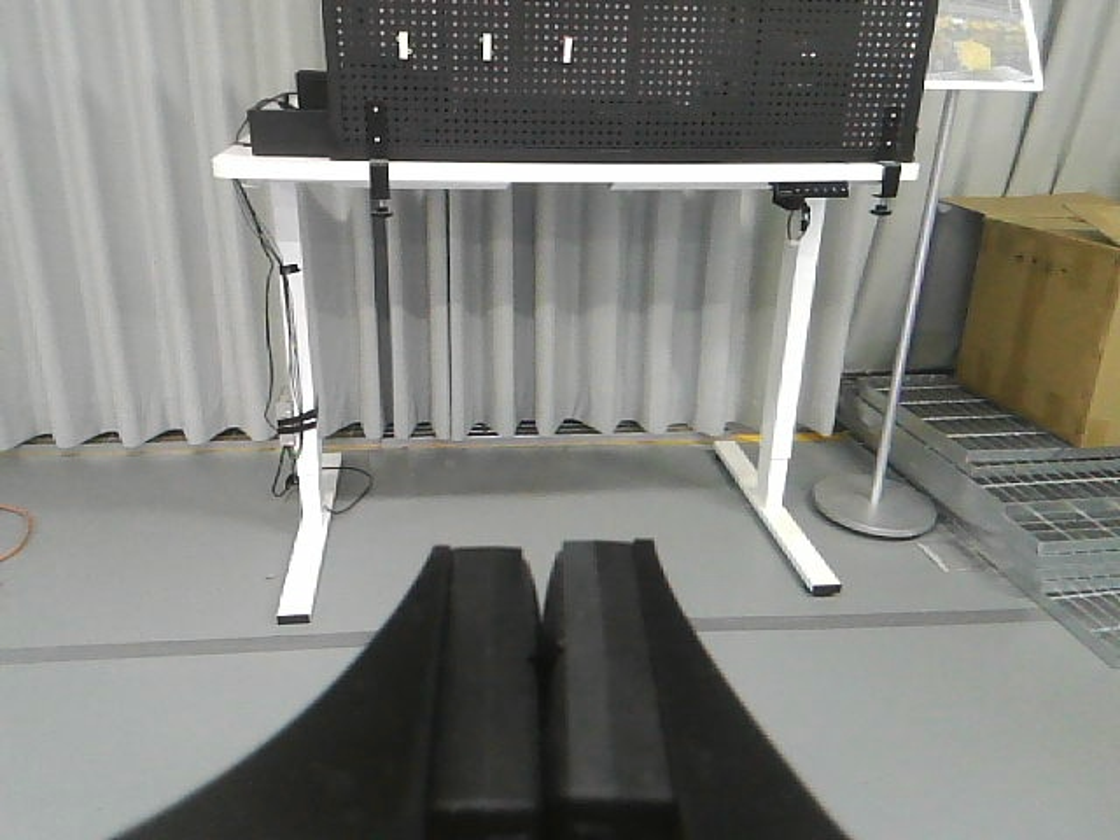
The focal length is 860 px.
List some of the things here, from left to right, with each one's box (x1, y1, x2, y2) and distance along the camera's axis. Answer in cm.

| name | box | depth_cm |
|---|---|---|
| black box | [247, 70, 338, 158] | 137.8 |
| black perforated panel | [324, 0, 936, 163] | 142.5 |
| metal sign stand | [812, 89, 959, 539] | 203.8 |
| gray wire mesh tray | [859, 374, 1120, 474] | 203.5 |
| cardboard box | [948, 194, 1120, 446] | 200.1 |

